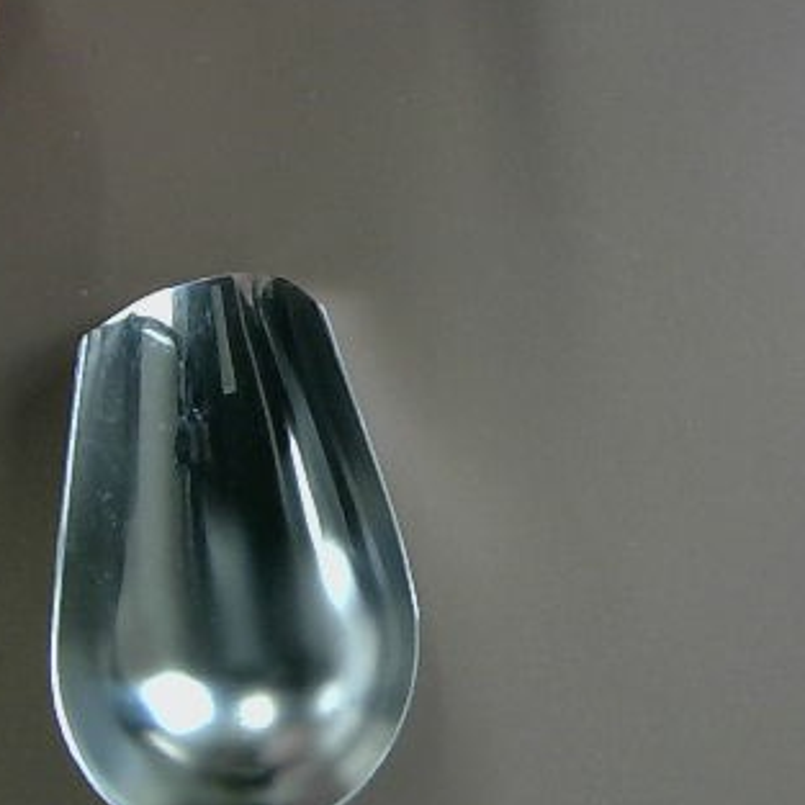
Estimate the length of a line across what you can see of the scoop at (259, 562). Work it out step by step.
Real span ~ 9.4 cm
Opposite edges: (57, 556), (406, 567)
Span in pixels = sqrt((406 - 57)**2 + (567 - 556)**2) = 349 px
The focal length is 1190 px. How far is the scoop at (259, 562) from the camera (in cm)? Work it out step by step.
Depth = focal length * real span / span in pixels = 1190 * 9.4 / 349 = 32.1 cm
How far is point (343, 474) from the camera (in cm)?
32.2
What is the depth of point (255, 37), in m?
0.352
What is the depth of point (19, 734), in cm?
35.0
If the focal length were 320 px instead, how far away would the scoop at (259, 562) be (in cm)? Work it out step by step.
Depth = focal length * real span / span in pixels = 320 * 9.4 / 349 = 8.6 cm
